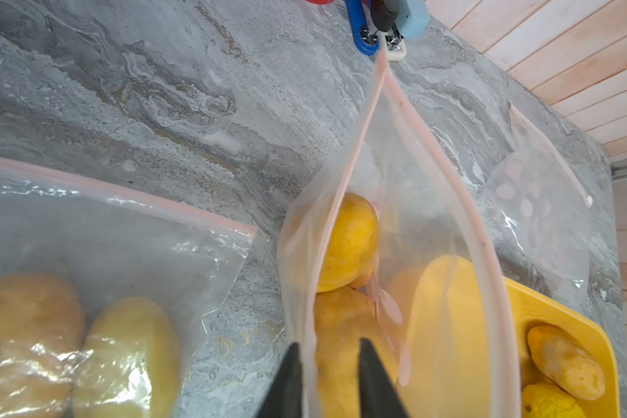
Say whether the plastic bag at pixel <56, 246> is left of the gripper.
yes
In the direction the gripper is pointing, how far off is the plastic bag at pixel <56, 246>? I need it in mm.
approx. 109 millimetres
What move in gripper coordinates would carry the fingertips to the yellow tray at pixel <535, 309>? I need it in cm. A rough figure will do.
right 26 centimetres / down 20 centimetres / forward 19 centimetres
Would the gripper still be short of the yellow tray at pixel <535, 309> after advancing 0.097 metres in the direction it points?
yes
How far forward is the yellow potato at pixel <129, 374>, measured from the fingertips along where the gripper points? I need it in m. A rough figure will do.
approx. 0.04 metres
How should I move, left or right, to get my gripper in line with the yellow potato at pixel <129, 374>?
left
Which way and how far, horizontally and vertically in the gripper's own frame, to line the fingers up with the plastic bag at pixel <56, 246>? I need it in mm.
left 205 millimetres / down 41 millimetres
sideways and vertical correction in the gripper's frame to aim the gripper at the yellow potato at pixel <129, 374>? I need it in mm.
left 121 millimetres / down 80 millimetres
